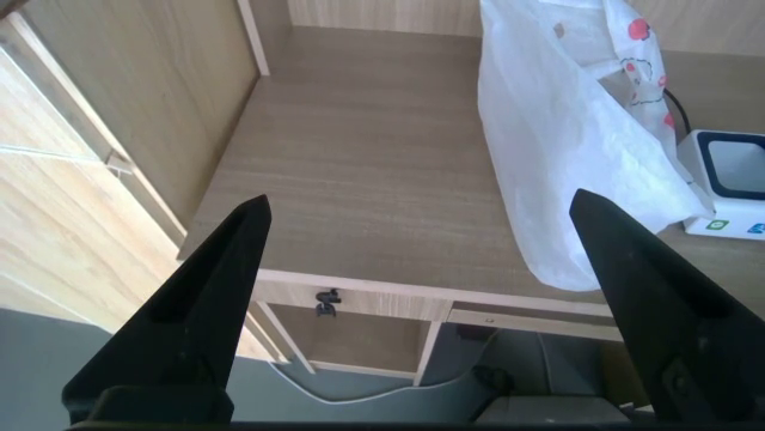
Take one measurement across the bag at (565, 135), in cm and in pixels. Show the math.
Actual span: about 19.0 cm
Edge pixels: (493, 159), (665, 103)
Apparent span = sqrt((665 - 493)^2 + (159 - 103)^2) = 181 px
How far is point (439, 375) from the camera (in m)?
1.019
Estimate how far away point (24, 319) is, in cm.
111.3
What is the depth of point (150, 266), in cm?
55.8
